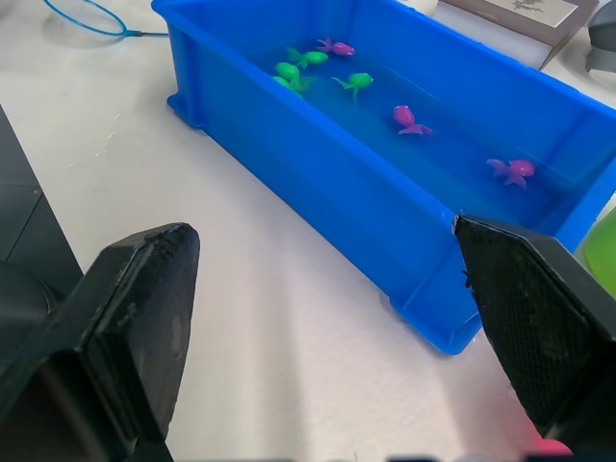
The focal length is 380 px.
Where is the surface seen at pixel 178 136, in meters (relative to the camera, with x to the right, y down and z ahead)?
(-0.104, -0.074, 0.300)

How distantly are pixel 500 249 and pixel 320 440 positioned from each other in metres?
0.150

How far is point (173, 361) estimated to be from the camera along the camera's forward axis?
7.6 cm

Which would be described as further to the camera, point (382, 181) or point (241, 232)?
point (241, 232)

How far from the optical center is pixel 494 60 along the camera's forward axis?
0.287 meters

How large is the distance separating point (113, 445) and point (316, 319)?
0.544 feet

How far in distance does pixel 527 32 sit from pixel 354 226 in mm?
369

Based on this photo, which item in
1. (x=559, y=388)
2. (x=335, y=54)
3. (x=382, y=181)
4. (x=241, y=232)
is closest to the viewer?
(x=559, y=388)

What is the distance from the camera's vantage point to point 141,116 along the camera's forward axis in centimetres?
31.0

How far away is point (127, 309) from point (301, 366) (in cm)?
16.1

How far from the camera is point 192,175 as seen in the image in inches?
10.88

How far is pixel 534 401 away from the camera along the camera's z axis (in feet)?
0.220

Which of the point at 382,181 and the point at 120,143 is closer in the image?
the point at 382,181

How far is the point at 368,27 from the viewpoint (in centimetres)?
34.8

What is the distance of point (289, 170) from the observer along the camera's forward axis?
239mm

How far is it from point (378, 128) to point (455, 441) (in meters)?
0.229

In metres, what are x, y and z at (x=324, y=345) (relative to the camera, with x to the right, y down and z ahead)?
(0.009, 0.066, 0.213)

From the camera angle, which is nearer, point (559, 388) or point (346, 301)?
point (559, 388)

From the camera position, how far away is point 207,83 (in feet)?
0.838

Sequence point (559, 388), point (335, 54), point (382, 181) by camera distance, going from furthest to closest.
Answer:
point (335, 54) → point (382, 181) → point (559, 388)

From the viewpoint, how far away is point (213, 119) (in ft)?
0.917

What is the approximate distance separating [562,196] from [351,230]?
18.8cm

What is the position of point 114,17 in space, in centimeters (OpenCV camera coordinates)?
(-20.6, -22.3, 39.4)
